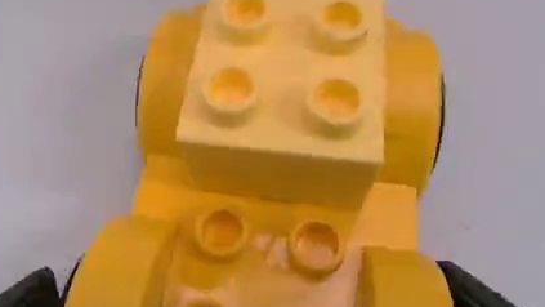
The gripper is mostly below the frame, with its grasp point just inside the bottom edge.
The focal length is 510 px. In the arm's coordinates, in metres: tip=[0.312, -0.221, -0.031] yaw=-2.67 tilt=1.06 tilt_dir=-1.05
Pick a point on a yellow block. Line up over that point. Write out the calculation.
Yellow block: at (282, 119)
Spot straight below the gripper: (242, 293)
Offset right in the picture ≈ 0.009 m
Offset up in the picture ≈ 0.020 m
Picture right, in the arm's axes = (cos(yaw), sin(yaw)) = (cos(-2.67), sin(-2.67)) = (-0.891, -0.454)
Picture up, in the arm's axes = (-sin(yaw), cos(yaw)) = (0.454, -0.891)
Move = offset right · picture right + offset up · picture up = 0.009 · (-0.891, -0.454) + 0.020 · (0.454, -0.891) = (0.001, -0.022) m
Target = tip + move = (0.312, -0.221) + (0.001, -0.022) = (0.313, -0.243) m
Length of the move = √(0.001² + (-0.022)²) = 0.022 m
Already lined up (within 0.02 m)? 0.022 ≥ 0.02, so no
